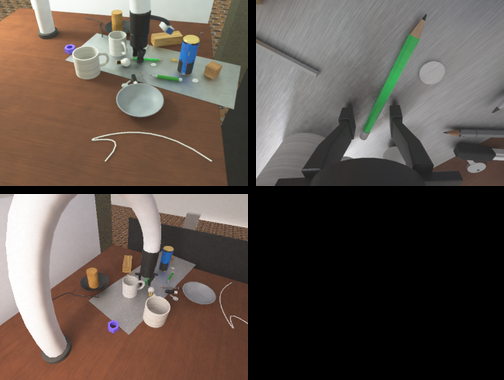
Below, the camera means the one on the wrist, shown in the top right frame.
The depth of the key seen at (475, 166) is 18.8 centimeters.
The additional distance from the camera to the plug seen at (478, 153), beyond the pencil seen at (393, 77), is 4.4 centimeters.
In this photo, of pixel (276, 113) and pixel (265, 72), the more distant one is pixel (276, 113).
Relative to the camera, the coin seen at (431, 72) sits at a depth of 11.7 centimeters.
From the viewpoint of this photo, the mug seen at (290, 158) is 13.2 centimeters away.
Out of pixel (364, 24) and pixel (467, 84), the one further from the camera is pixel (467, 84).
